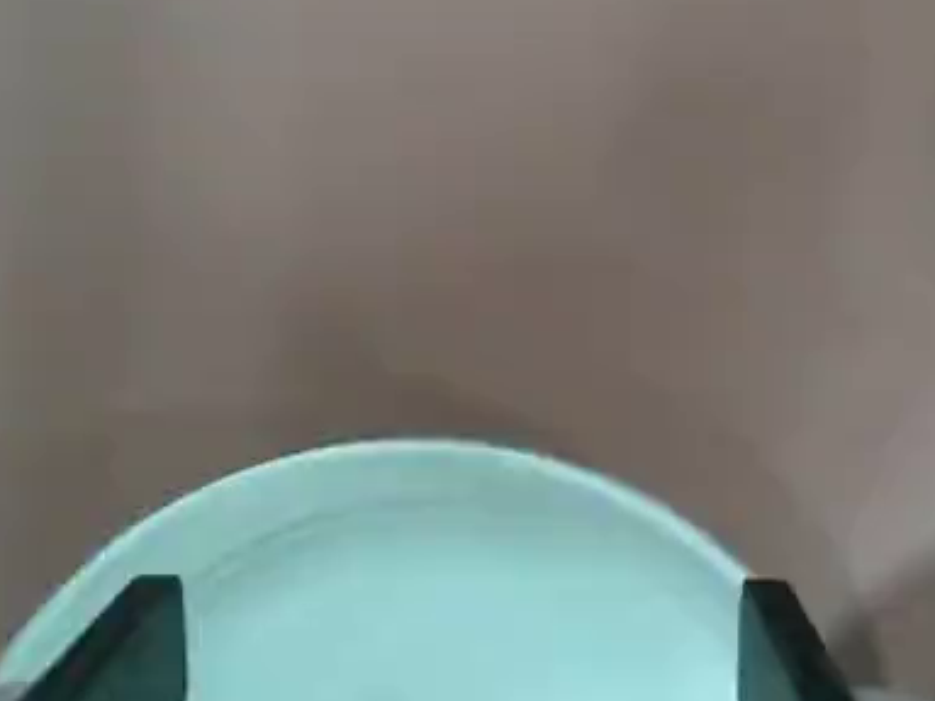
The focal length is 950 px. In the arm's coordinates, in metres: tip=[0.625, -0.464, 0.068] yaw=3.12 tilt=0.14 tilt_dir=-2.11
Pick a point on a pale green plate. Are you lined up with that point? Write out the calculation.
Pale green plate: at (461, 648)
Going straight down, the gripper lands at: (468, 514)
Offset right in the image: about -0.002 m
Offset up in the image: about -0.032 m
Image right, in the arm's axes = (cos(yaw), sin(yaw)) = (cos(3.12), sin(3.12)) = (-1.000, 0.022)
Image up, in the arm's axes = (-sin(yaw), cos(yaw)) = (-0.022, -1.000)
Move = offset right * image right + offset up * image up = -0.002 * (-1.000, 0.022) + (-0.032) * (-0.022, -1.000) = (0.003, 0.032) m
New position = tip + move = (0.625, -0.464) + (0.003, 0.032) = (0.628, -0.432) m
Length of the move = sqrt(0.003^2 + 0.032^2) = 0.032 m
Lined up (within 0.02 m)? 0.032 >= 0.02, so no
